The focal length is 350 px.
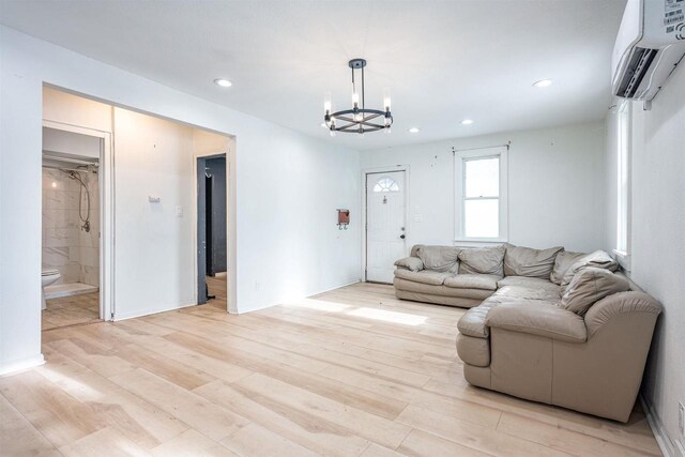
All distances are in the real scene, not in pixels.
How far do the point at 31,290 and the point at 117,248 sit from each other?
148 centimetres

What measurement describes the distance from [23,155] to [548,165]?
5.99 meters

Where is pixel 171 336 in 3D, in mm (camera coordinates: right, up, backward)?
(-1741, -1102, -3549)

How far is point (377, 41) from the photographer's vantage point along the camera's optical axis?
8.73ft

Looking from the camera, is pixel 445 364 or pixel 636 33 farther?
pixel 445 364

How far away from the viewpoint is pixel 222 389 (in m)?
2.44

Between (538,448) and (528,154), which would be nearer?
(538,448)

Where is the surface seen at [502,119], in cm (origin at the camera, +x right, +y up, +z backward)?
(215, 147, -468)

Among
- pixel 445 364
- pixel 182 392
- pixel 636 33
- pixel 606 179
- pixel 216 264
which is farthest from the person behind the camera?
pixel 216 264

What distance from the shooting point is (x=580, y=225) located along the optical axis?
490cm

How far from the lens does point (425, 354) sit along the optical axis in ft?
10.1

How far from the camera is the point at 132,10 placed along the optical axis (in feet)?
7.54

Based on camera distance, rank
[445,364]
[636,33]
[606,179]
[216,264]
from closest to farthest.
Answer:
[636,33] < [445,364] < [606,179] < [216,264]

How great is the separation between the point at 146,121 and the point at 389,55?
10.7 feet

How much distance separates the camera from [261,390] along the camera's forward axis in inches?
95.7

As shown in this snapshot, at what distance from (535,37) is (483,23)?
517 millimetres

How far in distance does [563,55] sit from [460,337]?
97.5 inches

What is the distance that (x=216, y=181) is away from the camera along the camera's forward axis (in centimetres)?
754

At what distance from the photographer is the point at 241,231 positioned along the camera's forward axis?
4453 mm

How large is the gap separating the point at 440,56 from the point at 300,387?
9.32ft

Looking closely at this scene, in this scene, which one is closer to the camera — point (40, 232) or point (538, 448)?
point (538, 448)

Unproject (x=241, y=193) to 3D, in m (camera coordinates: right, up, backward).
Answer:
(-1.29, 0.45, -4.45)

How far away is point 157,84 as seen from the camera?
3.52 m
